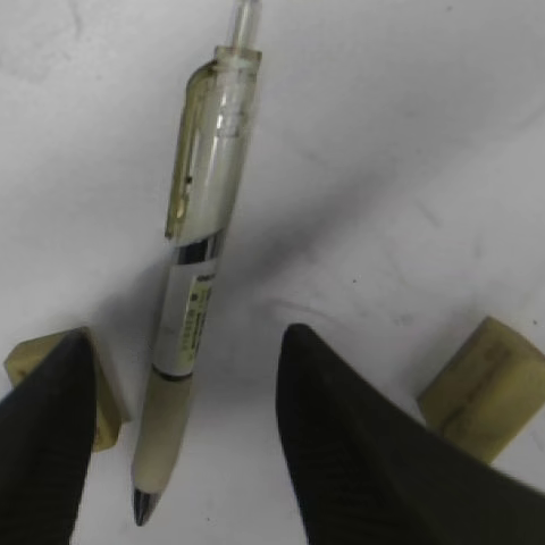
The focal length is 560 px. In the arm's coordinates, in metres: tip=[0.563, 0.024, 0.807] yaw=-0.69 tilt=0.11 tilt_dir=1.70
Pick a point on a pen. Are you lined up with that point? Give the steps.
Pen: pixel (220, 90)
Spot straight below the gripper: (192, 315)
Error right in the image ≈ 0.006 m
Error up in the image ≈ 0.056 m
Image right, in the arm's axes = (cos(yaw), sin(yaw)) = (cos(-0.69), sin(-0.69)) = (0.771, -0.637)
Image up, in the arm's axes = (-sin(yaw), cos(yaw)) = (0.637, 0.771)
Move = error right * image right + error up * image up = 0.006 * (0.771, -0.637) + 0.056 * (0.637, 0.771) = (0.040, 0.039) m
New position = tip + move = (0.563, 0.024) + (0.040, 0.039) = (0.603, 0.063) m
Length of the move = sqrt(0.040^2 + 0.039^2) = 0.056 m
Lined up (within 0.02 m)? 0.056 >= 0.02, so no
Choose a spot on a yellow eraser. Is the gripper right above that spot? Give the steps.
Yellow eraser: pixel (496, 383)
Spot straight below the gripper: (192, 315)
Error right in the image ≈ 0.074 m
Error up in the image ≈ -0.009 m
Image right, in the arm's axes = (cos(yaw), sin(yaw)) = (cos(-0.69), sin(-0.69)) = (0.771, -0.637)
Image up, in the arm's axes = (-sin(yaw), cos(yaw)) = (0.637, 0.771)
Move = error right * image right + error up * image up = 0.074 * (0.771, -0.637) + (-0.009) * (0.637, 0.771) = (0.051, -0.054) m
New position = tip + move = (0.563, 0.024) + (0.051, -0.054) = (0.614, -0.030) m
Length of the move = sqrt(0.051^2 + (-0.054)^2) = 0.074 m
Lined up (within 0.02 m)? 0.074 >= 0.02, so no
